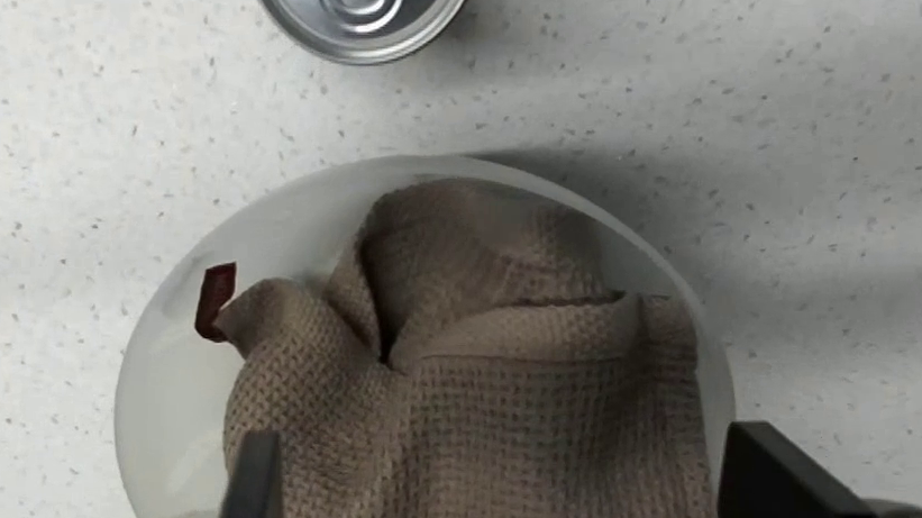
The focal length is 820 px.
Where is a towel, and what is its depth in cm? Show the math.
Pixel: (467, 383)
Opposite edges: (223, 433), (699, 397)
Size in the image = sqrt((699 - 223)**2 + (433 - 397)**2) = 477 px
Actual size ~ 16.2 cm
Depth = focal length * actual size / size in the image = 820 * 16.2 / 477 = 27.8 cm
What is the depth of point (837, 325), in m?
0.330
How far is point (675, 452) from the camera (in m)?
0.261
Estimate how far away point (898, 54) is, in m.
0.282
